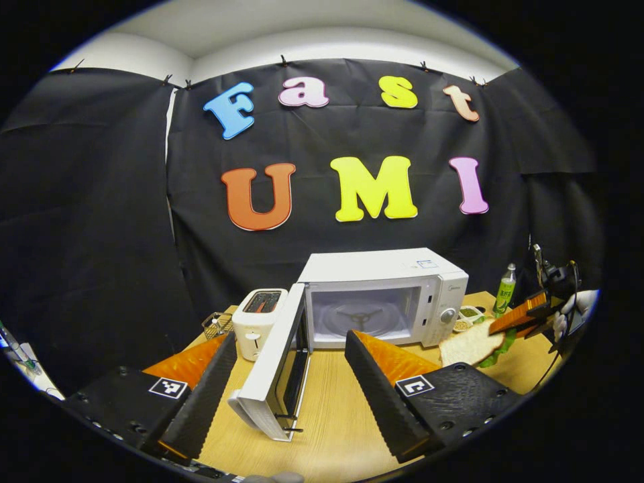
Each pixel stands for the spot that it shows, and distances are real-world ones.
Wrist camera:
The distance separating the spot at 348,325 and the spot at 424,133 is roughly 962 mm.
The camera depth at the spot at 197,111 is 724 mm.
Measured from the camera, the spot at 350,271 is 502 mm away.
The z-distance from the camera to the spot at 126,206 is 543 mm.
